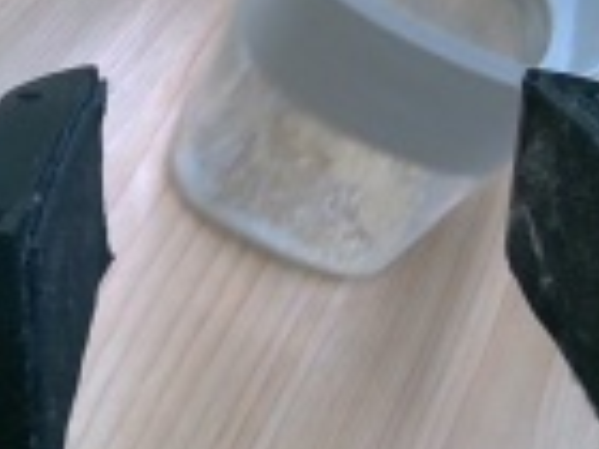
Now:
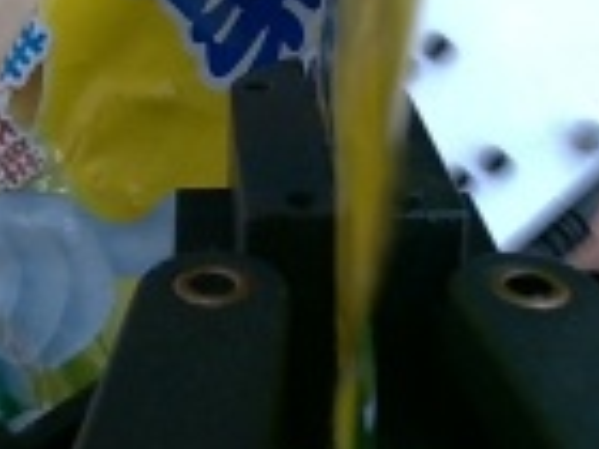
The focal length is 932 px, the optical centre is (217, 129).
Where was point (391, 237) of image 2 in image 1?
moved
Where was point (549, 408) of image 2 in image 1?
on the gripper
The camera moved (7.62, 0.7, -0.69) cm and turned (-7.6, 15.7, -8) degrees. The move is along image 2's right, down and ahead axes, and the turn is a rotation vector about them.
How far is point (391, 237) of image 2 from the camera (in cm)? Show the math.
In image 1: it moved, so can't triangulate
Depth: about 8.2 cm
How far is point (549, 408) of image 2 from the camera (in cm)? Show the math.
In image 1: it moves with the camera, so can't triangulate
Depth: about 6.1 cm
